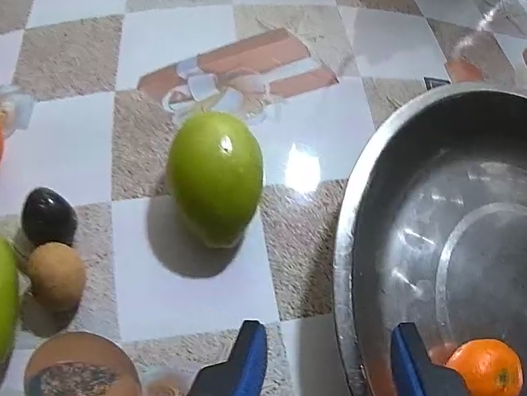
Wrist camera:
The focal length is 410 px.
Question: From the viewpoint of someone looking back toward the camera, is the larger green fruit at x=216, y=176 left of the dimpled tangerine at x=484, y=372?
[A] no
[B] yes
Answer: A

Question: An arm moving in from the image's right side grabs the first object it reaches horizontally. Which is it, the larger green fruit at x=216, y=176 or the dimpled tangerine at x=484, y=372?
[A] the larger green fruit
[B] the dimpled tangerine
Answer: B

